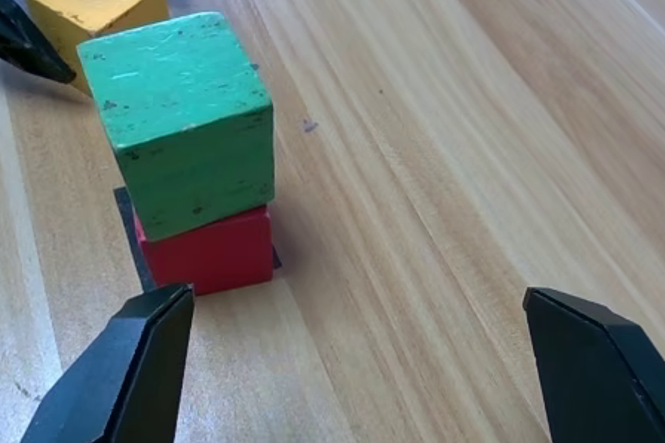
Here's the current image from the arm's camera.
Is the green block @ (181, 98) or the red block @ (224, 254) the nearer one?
green block

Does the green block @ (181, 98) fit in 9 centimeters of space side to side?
Yes

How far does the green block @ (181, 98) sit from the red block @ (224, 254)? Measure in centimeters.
5.7

